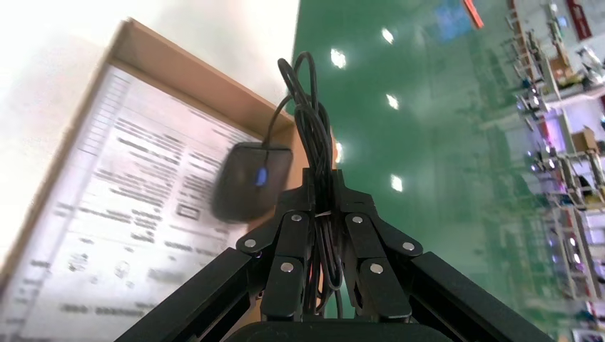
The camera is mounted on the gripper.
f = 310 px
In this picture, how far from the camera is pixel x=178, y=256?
10.5 in, roughly.

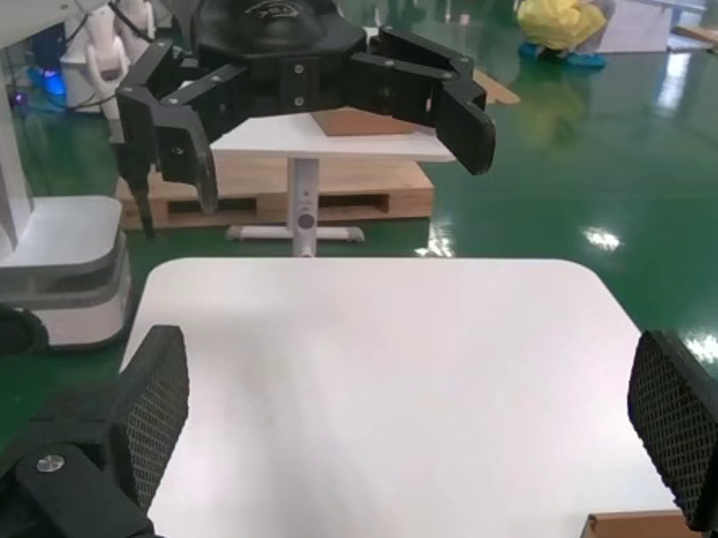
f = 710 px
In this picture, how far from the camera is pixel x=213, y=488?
23.7 in, roughly.

